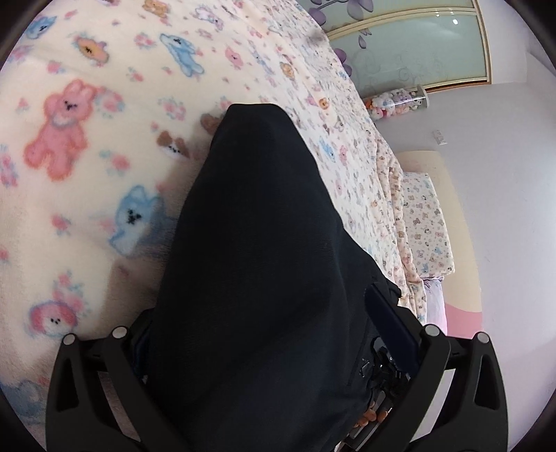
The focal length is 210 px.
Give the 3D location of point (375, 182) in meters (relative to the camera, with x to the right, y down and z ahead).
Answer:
(0.360, -0.166, 0.717)

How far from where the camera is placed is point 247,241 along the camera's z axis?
8.3 centimetres

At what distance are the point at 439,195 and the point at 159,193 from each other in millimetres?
1514

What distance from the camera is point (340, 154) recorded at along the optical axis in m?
0.35

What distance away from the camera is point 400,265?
2.409ft

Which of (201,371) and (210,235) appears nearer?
(201,371)

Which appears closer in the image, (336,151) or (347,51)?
(336,151)

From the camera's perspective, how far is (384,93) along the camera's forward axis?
4.981 feet

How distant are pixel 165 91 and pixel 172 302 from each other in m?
0.12

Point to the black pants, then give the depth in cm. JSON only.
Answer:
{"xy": [257, 264], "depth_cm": 8.4}

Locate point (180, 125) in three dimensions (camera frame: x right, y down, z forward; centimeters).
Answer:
(-5.5, -5.8, 10.3)

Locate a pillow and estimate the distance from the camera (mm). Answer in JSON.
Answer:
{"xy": [424, 223], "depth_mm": 954}

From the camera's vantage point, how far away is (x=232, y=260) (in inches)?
3.09

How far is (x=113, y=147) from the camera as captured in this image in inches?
2.59

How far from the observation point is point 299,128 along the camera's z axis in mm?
240

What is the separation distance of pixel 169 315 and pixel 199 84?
144 mm

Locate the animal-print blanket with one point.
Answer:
[87,146]

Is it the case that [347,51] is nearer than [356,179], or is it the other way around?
[356,179]

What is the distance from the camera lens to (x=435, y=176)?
1.14 m
